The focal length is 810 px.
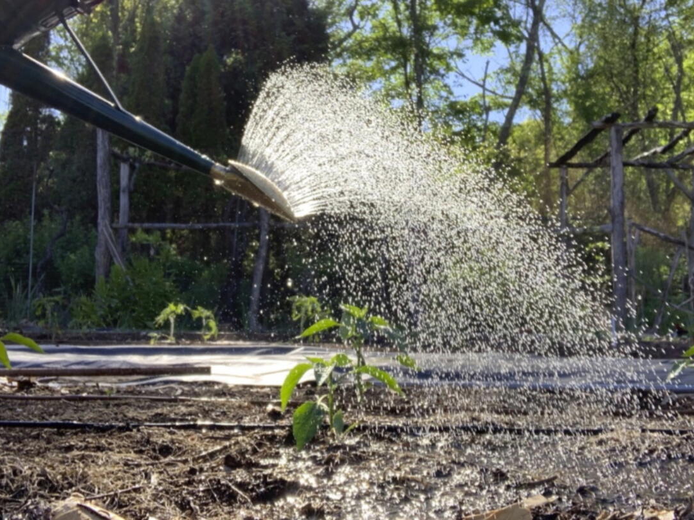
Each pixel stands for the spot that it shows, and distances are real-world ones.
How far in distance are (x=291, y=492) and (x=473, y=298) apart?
638 cm

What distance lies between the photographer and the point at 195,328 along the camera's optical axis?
9433 mm

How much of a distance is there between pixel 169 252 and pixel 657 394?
21.8 feet

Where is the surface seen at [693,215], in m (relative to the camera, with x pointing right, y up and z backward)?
(3.83, 0.49, -8.91)

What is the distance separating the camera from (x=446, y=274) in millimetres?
8404

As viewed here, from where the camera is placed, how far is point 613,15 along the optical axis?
15027 millimetres

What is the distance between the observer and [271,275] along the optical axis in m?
10.6

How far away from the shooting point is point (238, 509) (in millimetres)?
1774

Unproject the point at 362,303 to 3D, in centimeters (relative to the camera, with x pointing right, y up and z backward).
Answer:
(18, -51, -952)

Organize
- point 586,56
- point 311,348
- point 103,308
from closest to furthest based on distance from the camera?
point 311,348
point 103,308
point 586,56

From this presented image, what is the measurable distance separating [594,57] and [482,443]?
14457mm

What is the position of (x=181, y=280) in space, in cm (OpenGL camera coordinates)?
(-214, -27, -1053)

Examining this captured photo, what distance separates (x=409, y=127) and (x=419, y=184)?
3.97 meters

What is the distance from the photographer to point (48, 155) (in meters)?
13.8

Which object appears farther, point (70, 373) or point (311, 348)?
point (311, 348)

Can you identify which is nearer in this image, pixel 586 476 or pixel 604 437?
pixel 586 476

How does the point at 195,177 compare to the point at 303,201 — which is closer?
the point at 303,201

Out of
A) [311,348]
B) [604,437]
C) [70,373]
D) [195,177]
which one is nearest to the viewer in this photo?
[604,437]

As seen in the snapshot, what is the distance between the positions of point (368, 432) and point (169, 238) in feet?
31.1

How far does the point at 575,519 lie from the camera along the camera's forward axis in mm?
1681

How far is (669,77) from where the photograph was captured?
16288mm

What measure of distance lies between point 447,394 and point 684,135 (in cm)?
636

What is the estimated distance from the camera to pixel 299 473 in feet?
6.85
